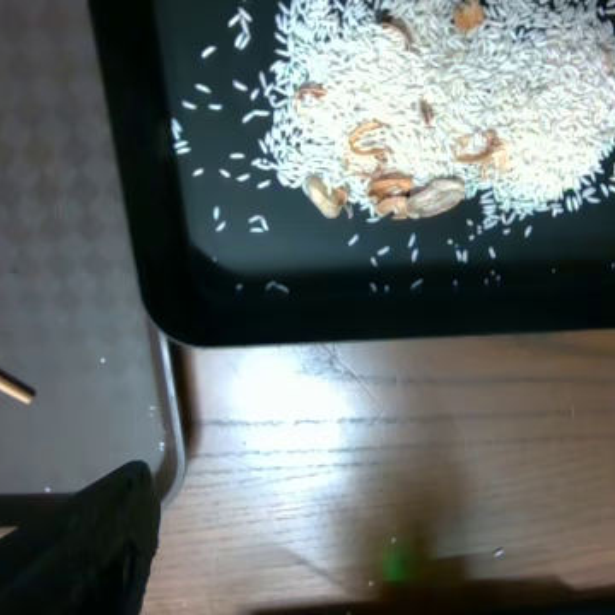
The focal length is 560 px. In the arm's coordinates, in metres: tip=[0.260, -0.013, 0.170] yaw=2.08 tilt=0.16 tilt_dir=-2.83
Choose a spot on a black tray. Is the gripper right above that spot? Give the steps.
Black tray: at (612, 267)
Going straight down, the gripper lands at: (368, 276)
Gap right in the picture ≈ 0.119 m
Gap up in the picture ≈ 0.004 m
Picture right, in the arm's axes = (cos(yaw), sin(yaw)) = (cos(2.08), sin(2.08)) = (-0.487, 0.873)
Picture up, in the arm's axes = (-sin(yaw), cos(yaw)) = (-0.873, -0.487)
Move = gap right * picture right + gap up * picture up = 0.119 * (-0.487, 0.873) + 0.004 * (-0.873, -0.487) = (-0.061, 0.102) m
Target = tip + move = (0.260, -0.013) + (-0.061, 0.102) = (0.199, 0.089) m
Distance to move = sqrt((-0.061)^2 + 0.102^2) = 0.119 m
Lined up (within 0.02 m)? 0.119 >= 0.02, so no
